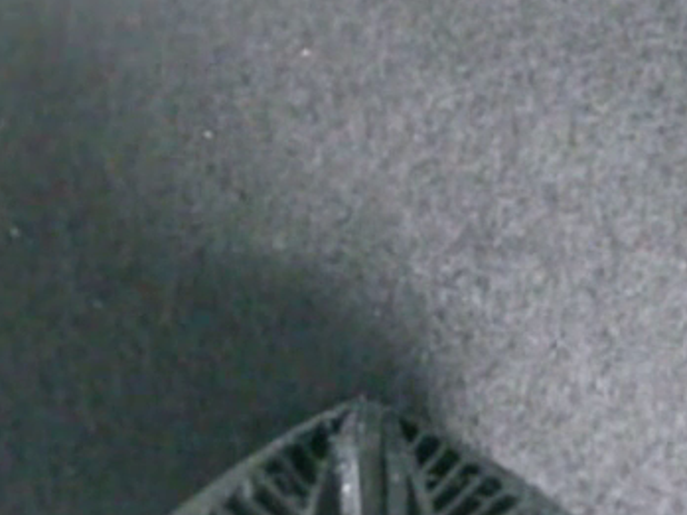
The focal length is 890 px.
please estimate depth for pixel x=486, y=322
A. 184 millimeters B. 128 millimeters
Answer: B. 128 millimeters
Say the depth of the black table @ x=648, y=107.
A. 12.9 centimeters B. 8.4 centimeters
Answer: A. 12.9 centimeters
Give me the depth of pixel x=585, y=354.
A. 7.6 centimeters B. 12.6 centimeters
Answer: B. 12.6 centimeters
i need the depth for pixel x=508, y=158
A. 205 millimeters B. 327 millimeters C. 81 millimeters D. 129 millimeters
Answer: D. 129 millimeters
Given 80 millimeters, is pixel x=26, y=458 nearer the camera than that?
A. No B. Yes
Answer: A. No
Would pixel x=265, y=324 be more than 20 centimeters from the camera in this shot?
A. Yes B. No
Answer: B. No
